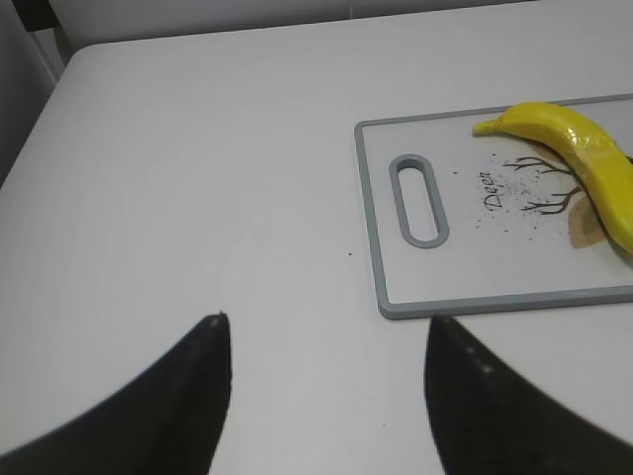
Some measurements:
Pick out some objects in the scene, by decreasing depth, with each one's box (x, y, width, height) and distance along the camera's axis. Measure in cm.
- yellow banana: [473, 102, 160, 151]; 39.9 cm
- white cutting board: [355, 96, 278, 223]; 39.3 cm

